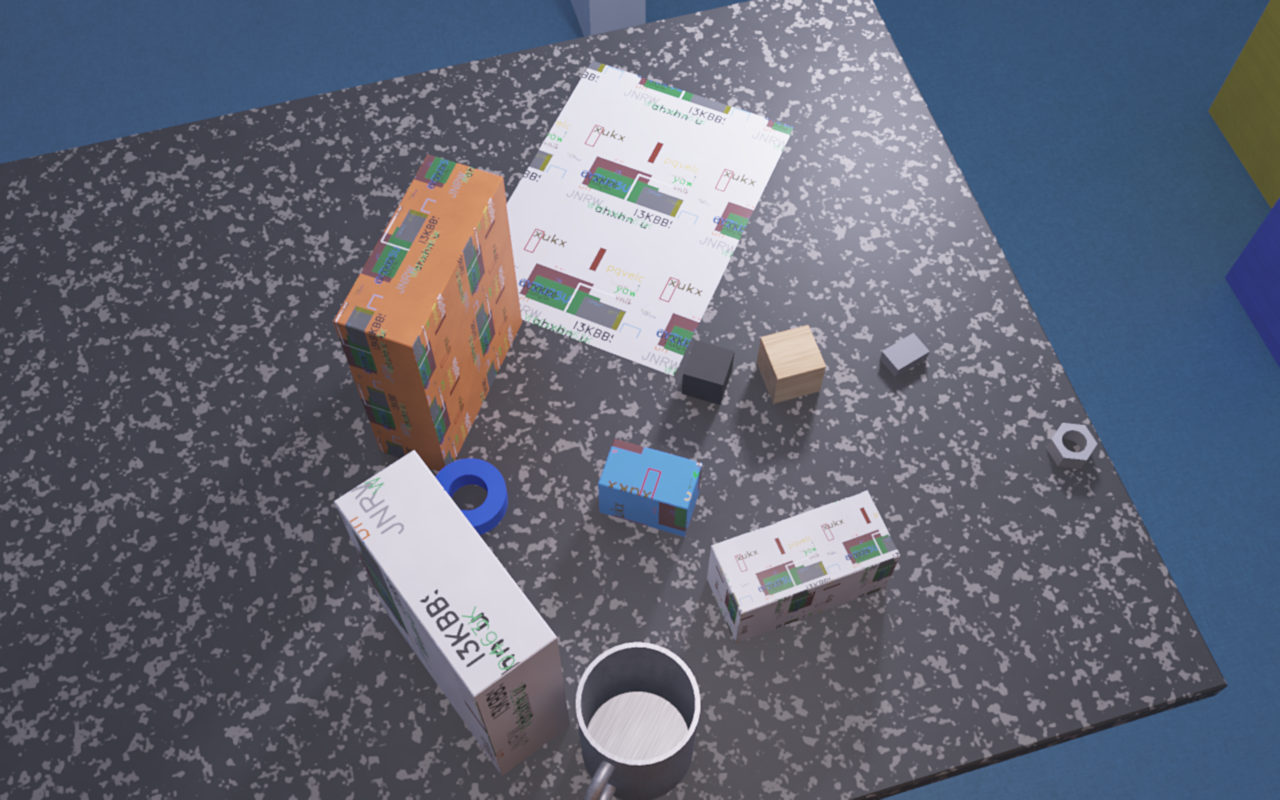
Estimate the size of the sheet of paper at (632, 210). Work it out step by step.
Actual span ~ 20.9 cm
Endpoints: (532, 162), (729, 257)
Apparent span = sqrt((729 - 532)**2 + (257 - 162)**2) = 219 px
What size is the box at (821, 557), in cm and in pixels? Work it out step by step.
Actual span ~ 13.9 cm
Endpoints: (715, 597), (888, 533)
Apparent span = sqrt((888 - 715)**2 + (597 - 533)**2) = 184 px
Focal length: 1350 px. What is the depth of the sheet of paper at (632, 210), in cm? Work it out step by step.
Depth = focal length * actual span / apparent span = 1350 * 20.9 / 219 = 128.8 cm
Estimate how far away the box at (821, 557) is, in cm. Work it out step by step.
Depth = focal length * actual span / apparent span = 1350 * 13.9 / 184 = 102.0 cm
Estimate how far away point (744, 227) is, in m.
1.223
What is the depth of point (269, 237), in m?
1.215
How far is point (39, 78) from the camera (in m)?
2.496
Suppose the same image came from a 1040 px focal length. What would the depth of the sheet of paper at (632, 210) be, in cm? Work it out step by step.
Depth = focal length * actual span / apparent span = 1040 * 20.9 / 219 = 99.3 cm
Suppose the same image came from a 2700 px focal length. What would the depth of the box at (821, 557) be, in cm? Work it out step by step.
Depth = focal length * actual span / apparent span = 2700 * 13.9 / 184 = 204.0 cm
